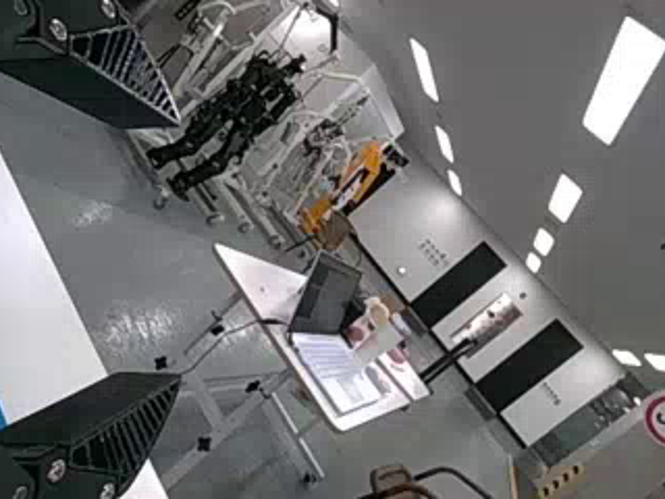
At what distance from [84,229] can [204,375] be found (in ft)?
3.045

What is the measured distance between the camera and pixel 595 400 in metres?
8.456

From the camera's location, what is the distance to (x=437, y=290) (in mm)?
8524

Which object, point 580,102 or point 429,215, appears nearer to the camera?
point 580,102

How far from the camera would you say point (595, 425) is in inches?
333.43

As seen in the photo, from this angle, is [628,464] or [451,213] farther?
[451,213]

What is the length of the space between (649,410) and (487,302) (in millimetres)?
4602

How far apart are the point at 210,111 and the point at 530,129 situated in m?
3.071

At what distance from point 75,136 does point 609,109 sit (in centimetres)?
349.3

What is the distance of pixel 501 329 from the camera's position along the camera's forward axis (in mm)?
8501

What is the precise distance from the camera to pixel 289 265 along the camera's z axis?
15.025 ft

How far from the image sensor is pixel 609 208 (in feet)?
13.906

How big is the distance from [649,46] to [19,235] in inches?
112.16

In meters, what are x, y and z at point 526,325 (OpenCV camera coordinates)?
(3.695, 1.443, 8.464)

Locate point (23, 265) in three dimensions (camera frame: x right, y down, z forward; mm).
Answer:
(-342, 17, 505)

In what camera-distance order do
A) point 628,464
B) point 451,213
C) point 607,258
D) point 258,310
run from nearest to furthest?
point 258,310 → point 607,258 → point 628,464 → point 451,213

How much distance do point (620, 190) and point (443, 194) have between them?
4.665 meters

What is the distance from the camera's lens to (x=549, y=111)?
3830 millimetres

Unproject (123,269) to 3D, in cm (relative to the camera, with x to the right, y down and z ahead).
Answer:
(-103.2, 9.8, 225.3)

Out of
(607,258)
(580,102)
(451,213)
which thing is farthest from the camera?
(451,213)

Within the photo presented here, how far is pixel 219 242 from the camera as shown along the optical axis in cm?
356.9

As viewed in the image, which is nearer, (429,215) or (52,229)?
(52,229)

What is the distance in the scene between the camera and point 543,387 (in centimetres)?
852.4
